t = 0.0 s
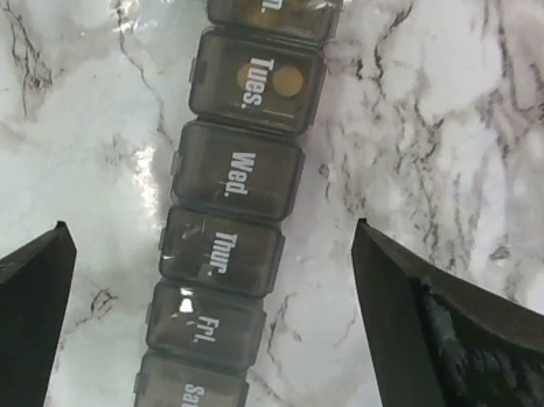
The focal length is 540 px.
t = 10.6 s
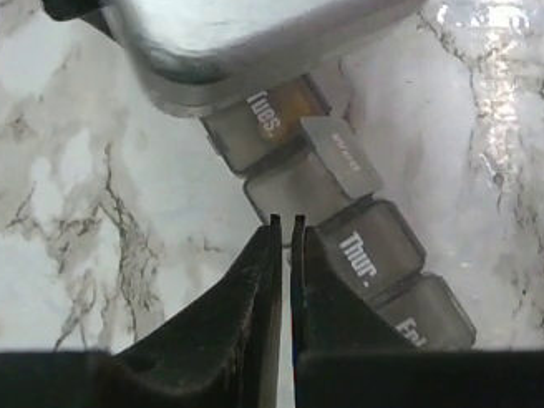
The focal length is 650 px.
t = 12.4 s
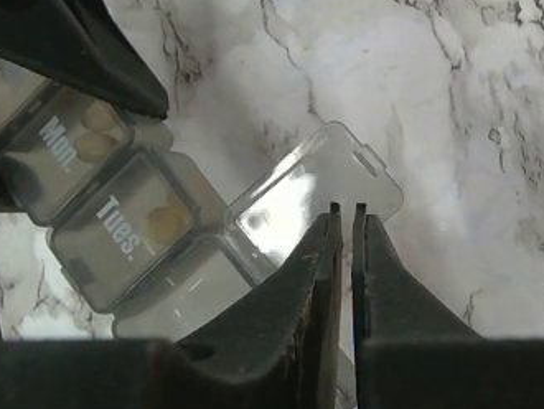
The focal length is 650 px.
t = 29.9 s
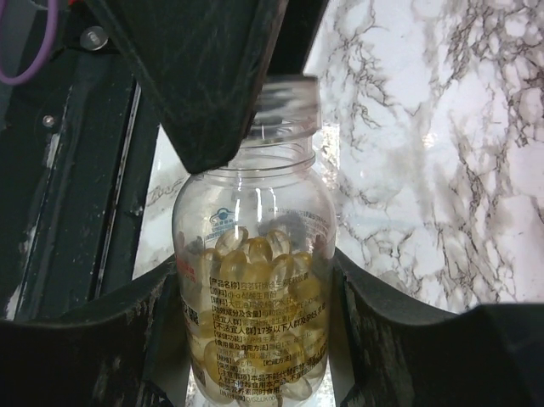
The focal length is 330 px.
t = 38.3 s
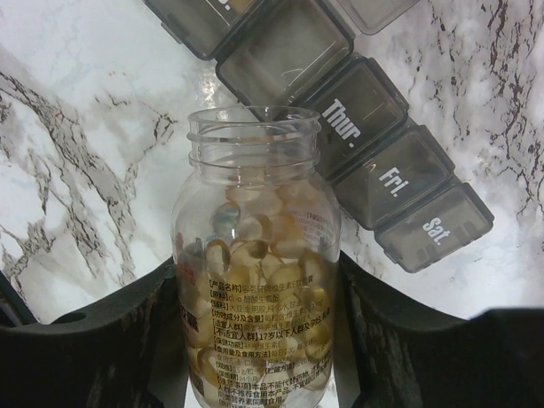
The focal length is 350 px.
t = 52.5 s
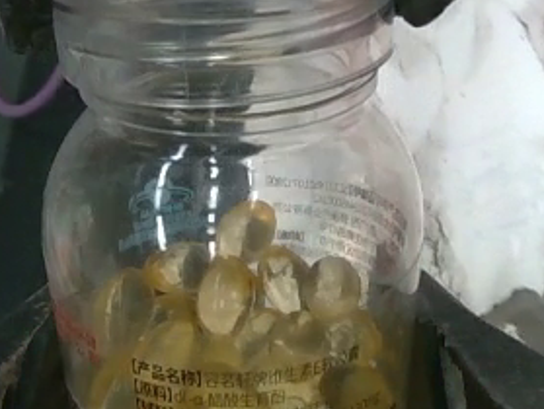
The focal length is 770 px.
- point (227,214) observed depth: 9 centimetres.
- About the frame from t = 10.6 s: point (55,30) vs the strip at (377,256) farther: Point (55,30).
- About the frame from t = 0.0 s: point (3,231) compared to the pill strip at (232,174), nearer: The pill strip at (232,174).
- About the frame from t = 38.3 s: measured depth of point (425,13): 12 centimetres.
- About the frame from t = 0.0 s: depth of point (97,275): 21 centimetres.
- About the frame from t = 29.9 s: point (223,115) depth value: 7 centimetres.
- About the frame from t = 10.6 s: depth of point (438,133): 24 centimetres.
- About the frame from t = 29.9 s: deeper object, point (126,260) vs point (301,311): Point (126,260).
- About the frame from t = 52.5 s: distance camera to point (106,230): 9 centimetres.
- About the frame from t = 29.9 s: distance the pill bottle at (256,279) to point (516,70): 38 centimetres.
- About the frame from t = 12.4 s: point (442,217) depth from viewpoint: 20 centimetres.
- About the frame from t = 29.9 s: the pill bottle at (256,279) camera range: 9 centimetres.
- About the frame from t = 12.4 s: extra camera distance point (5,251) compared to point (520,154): 10 centimetres.
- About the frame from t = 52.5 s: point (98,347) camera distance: 9 centimetres.
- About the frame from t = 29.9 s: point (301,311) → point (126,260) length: 25 centimetres.
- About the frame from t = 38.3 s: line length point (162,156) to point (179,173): 1 centimetre.
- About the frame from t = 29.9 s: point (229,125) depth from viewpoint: 7 centimetres.
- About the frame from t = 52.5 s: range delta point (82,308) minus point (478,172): -27 centimetres.
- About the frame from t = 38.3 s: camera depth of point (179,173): 16 centimetres.
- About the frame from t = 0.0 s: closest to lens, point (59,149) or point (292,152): Point (292,152).
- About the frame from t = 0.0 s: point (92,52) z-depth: 18 centimetres.
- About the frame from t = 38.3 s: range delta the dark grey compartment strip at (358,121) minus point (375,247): -5 centimetres.
